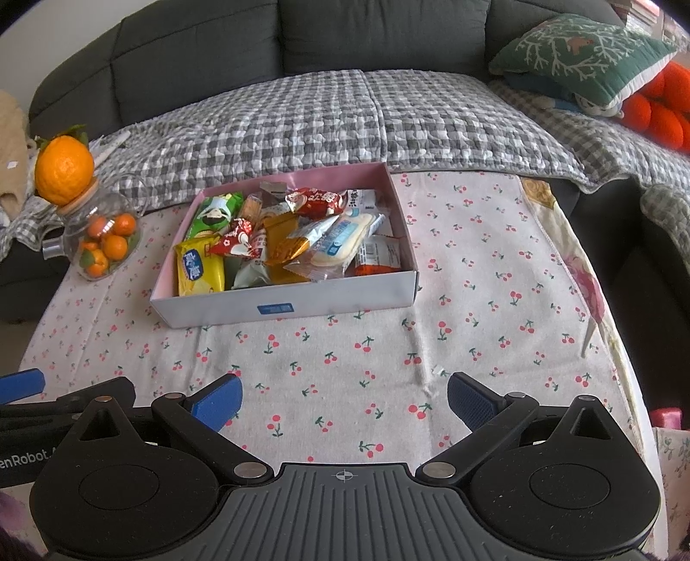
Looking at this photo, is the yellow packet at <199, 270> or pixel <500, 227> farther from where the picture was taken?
pixel <500, 227>
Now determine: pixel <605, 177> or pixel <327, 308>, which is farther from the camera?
pixel <605, 177>
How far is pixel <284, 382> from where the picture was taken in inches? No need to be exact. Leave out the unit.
10
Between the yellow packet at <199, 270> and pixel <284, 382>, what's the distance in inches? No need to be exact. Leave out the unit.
6
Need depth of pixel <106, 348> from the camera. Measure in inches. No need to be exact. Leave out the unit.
12
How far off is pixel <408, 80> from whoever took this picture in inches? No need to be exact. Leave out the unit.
24
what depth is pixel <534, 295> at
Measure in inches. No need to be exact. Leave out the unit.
11
